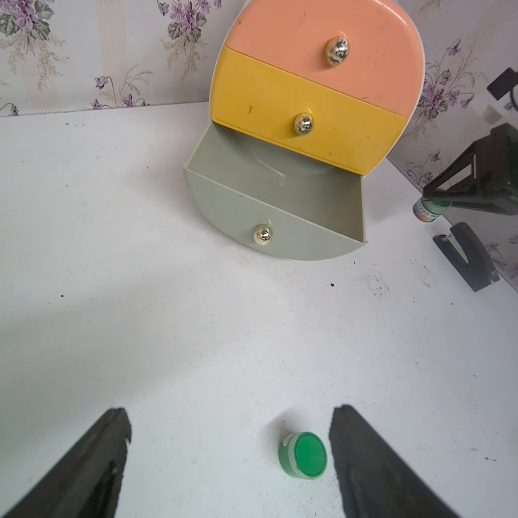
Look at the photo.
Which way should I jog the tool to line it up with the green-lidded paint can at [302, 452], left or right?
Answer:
Aligning the TCP with the green-lidded paint can at [302, 452] requires a shift to the right.
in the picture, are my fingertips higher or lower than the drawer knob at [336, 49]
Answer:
The fingertips are lower in the picture.
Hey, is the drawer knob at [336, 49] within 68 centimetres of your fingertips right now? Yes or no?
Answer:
Yes
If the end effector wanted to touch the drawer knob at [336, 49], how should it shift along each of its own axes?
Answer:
The fingertips will meet the drawer knob at [336, 49] after a gripper-frame move of 10.1 centimetres to the right, 12.7 centimetres up and 26.9 centimetres forward.
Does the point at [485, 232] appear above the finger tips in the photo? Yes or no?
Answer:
Yes.
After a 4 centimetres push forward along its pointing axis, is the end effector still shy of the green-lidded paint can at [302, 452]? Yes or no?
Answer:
Yes
